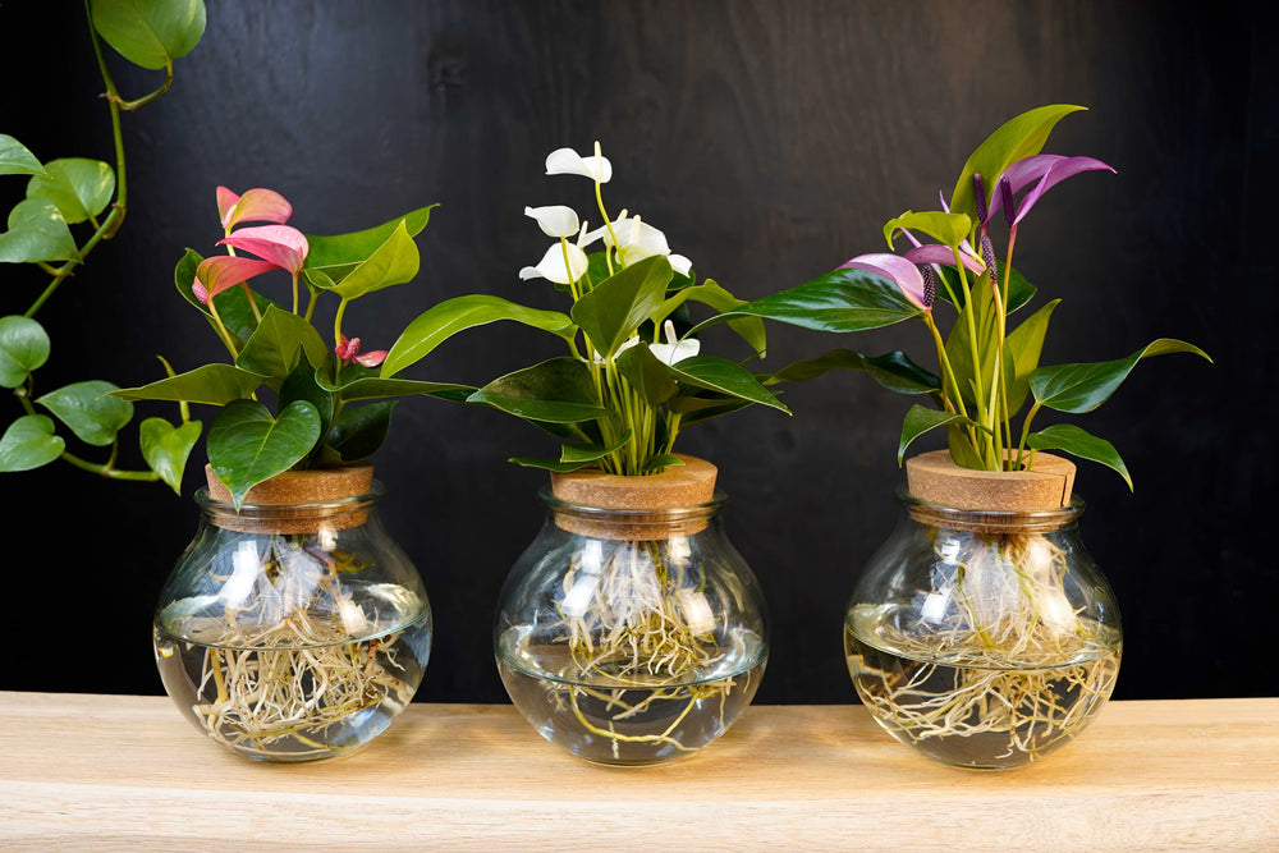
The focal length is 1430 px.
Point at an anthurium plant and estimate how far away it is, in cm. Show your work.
Pixel: (971, 308)
Opposite edges: (936, 212), (1017, 469)
Apparent size = √((1017 - 936)² + (469 - 212)²) = 269 px
Real size ≈ 14.9 cm
Distance = focal length · real size / apparent size = 1430 · 14.9 / 269 = 79.2 cm
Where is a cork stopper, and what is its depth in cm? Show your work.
Pixel: (636, 501)
Opposite edges: (557, 509), (714, 495)
Apparent size = √((714 - 557)² + (509 - 495)²) = 158 px
Real size ≈ 8.8 cm
Distance = focal length · real size / apparent size = 1430 · 8.8 / 158 = 79.6 cm
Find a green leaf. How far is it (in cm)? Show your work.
Pixel: (833, 305)
Opposite edges: (690, 333), (920, 310)
Apparent size = √((920 - 690)² + (333 - 310)²) = 231 px
Real size ≈ 12.6 cm
Distance = focal length · real size / apparent size = 1430 · 12.6 / 231 = 78.0 cm
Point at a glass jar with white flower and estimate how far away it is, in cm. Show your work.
Pixel: (623, 491)
Opposite edges: (597, 143), (649, 762)
Apparent size = √((649 - 597)² + (762 - 143)²) = 621 px
Real size ≈ 34.7 cm
Distance = focal length · real size / apparent size = 1430 · 34.7 / 621 = 79.9 cm
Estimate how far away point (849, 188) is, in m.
1.07
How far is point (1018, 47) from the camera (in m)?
1.05
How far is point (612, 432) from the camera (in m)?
0.83
